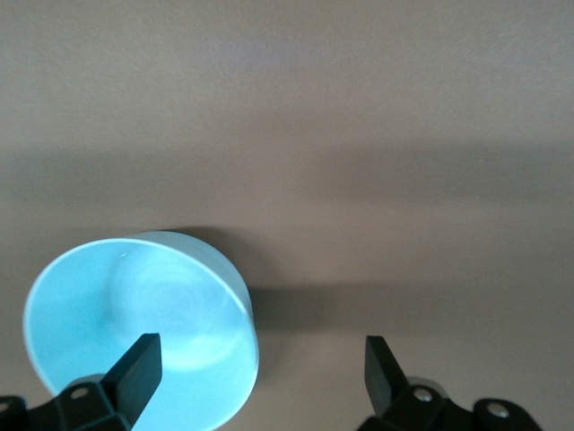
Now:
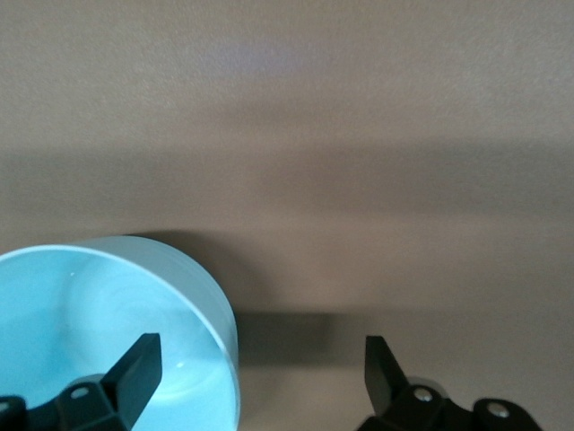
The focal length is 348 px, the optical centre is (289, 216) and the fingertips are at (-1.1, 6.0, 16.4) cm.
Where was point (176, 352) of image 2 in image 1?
[201, 326]
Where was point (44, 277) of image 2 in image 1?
[92, 266]
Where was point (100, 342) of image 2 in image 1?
[137, 319]
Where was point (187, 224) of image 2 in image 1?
[211, 220]
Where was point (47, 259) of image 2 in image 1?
[94, 252]
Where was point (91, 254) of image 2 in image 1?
[133, 244]
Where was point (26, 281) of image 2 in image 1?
[77, 271]
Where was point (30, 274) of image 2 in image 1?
[80, 265]
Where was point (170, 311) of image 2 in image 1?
[197, 292]
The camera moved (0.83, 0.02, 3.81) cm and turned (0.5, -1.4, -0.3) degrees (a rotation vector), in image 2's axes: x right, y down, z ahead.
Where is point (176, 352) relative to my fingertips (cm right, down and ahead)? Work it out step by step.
In image 1: (201, 326)
Lens distortion: small
Corrected for the turn = (201, 326) rotated by (-0.5, 1.4, 0.3) degrees = (209, 328)
Disparity in x = 209 - 176 = 33 px
Pixels from centre = 209 - 289 = -80 px
Depth = (focal length * move right - pixels from centre * move ahead) / disparity = (348 * 0.83 - (-80) * 3.81) / 33 = (288.84 - (-304.8)) / 33 = 593.64 / 33 = 18.0 cm
Right of the camera = (x - centre x) * depth / focal length = (176 - 289) * 18.0 / 348 = -5.8 cm
Down from the camera = (y - centre y) * depth / focal length = (352 - 216) * 18.0 / 348 = 7.0 cm
Offset = (right, down, depth) - fingertips = (-5.8, 7.0, 18.0) - (-1.1, 6.0, 16.4) = (-4.7, 1.0, 1.6) cm
Between the fingers? no
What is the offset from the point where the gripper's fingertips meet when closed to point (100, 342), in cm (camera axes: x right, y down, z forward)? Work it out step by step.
In image 1: (137, 319)
Lens distortion: small
Corrected for the turn = (137, 319) rotated by (-0.5, 1.4, 0.3) degrees = (146, 320)
Disparity in x = 146 - 100 = 46 px
Pixels from centre = 146 - 289 = -143 px
Depth = (focal length * move right - pixels from centre * move ahead) / disparity = (348 * 0.83 - (-143) * 3.81) / 46 = (288.84 - (-544.83)) / 46 = 833.67 / 46 = 18.1 cm
Right of the camera ≈ -10.0 cm
Down from the camera ≈ 6.6 cm
Offset = (right, down, depth) - fingertips = (-10.0, 6.6, 18.1) - (-1.1, 6.0, 16.4) = (-8.9, 0.6, 1.7) cm
Between the fingers? no
